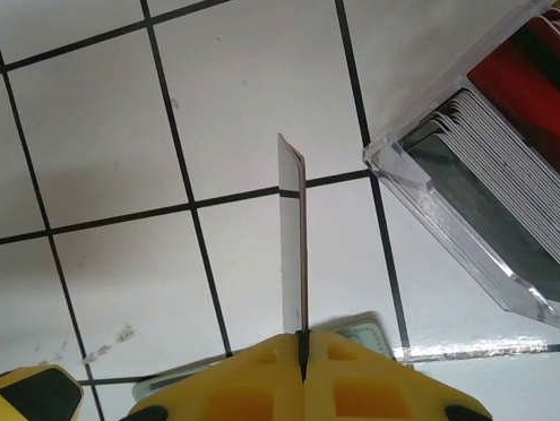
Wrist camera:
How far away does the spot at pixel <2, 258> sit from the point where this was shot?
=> It's 0.292 metres away.
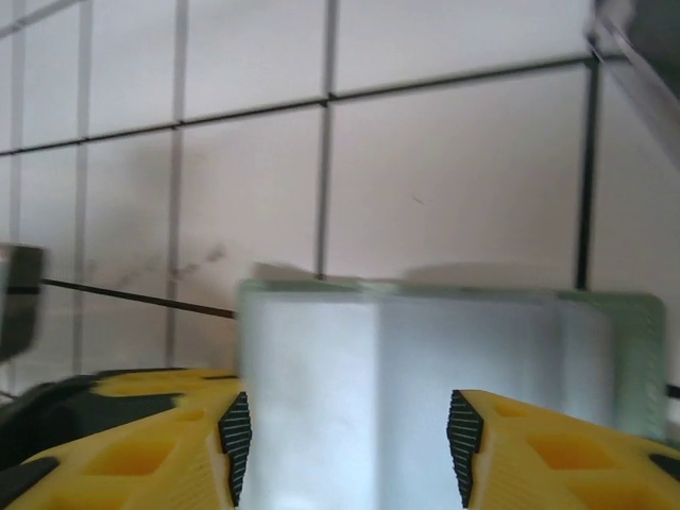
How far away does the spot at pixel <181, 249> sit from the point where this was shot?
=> It's 0.232 metres away.
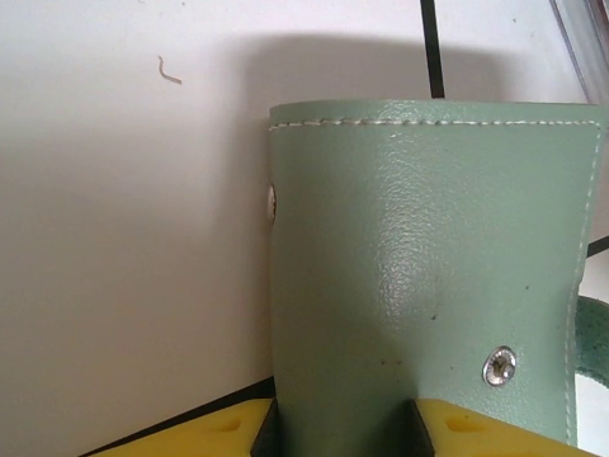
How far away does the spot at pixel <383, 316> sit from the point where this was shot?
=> It's 0.079 metres away.
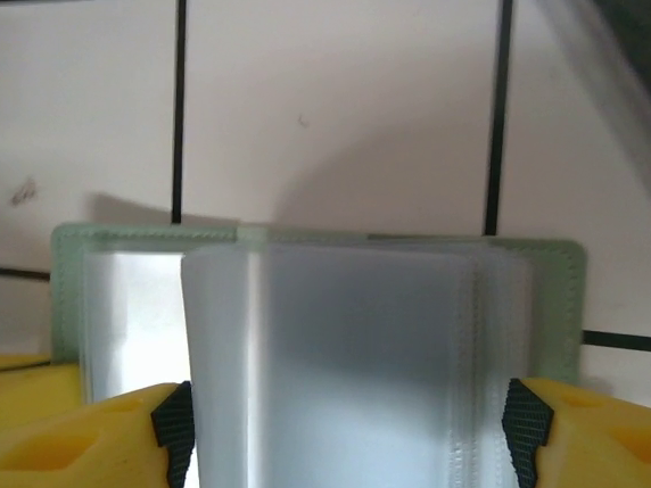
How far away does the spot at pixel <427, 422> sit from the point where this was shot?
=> It's 0.111 metres away.
